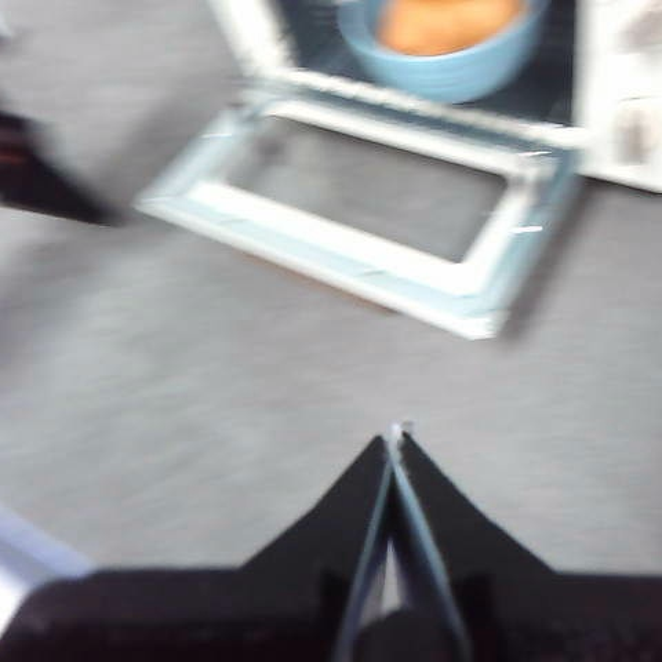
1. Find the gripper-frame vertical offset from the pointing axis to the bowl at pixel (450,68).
up 8.3 centimetres
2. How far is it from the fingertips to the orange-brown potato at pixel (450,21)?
about 31.5 centimetres
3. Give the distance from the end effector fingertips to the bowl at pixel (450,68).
about 29.4 centimetres
